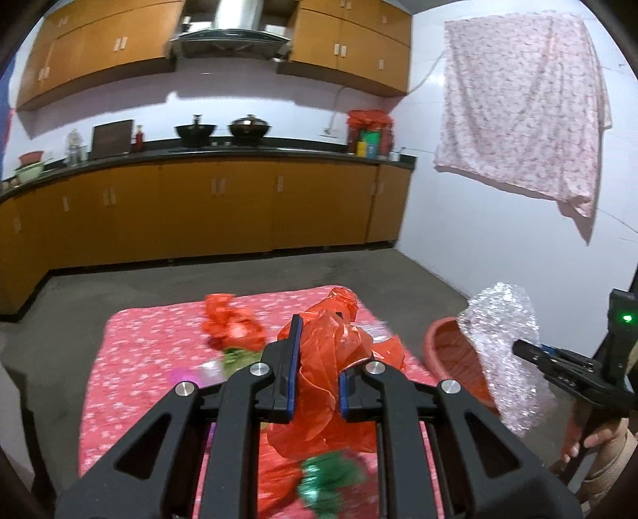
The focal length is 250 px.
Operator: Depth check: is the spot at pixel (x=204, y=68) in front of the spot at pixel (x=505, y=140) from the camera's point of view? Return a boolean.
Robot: false
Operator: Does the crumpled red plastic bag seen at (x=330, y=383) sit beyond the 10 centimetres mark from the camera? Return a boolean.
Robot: false
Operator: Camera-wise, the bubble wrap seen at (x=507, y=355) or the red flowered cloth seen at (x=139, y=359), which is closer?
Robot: the bubble wrap
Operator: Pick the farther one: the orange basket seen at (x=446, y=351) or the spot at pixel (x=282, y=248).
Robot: the spot at pixel (x=282, y=248)
